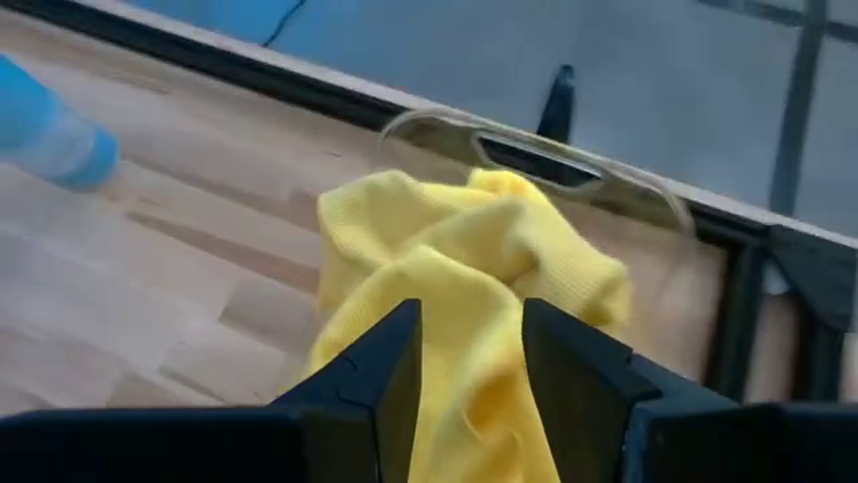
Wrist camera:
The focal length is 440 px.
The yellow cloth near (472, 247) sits 86 mm from the gripper's fingertips.
